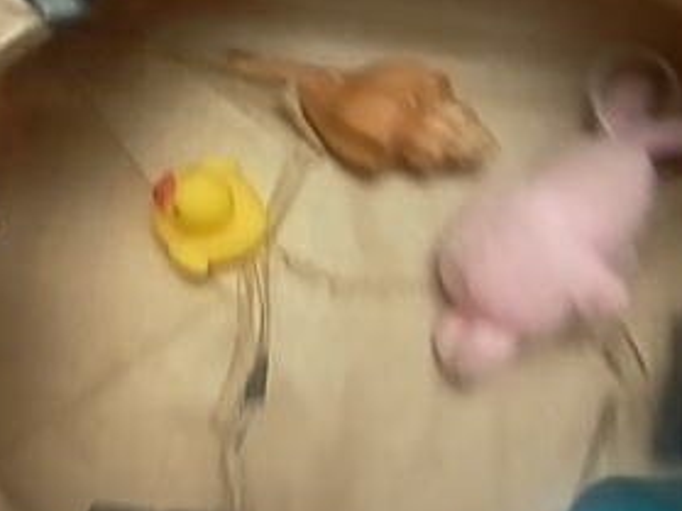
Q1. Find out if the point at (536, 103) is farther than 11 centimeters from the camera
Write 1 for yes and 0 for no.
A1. 1

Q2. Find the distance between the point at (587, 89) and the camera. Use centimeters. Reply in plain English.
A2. From where the picture was taken, the point at (587, 89) is about 25.8 centimeters away.

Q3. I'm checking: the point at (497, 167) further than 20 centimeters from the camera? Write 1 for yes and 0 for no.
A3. 1

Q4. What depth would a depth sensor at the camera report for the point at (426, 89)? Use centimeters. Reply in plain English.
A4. Seen from the camera, the point at (426, 89) lies at a depth of 23.6 centimeters.

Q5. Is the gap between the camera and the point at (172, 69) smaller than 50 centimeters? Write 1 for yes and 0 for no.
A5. 1

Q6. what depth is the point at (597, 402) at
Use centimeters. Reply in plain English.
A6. The point at (597, 402) is at a depth of 25.2 centimeters.

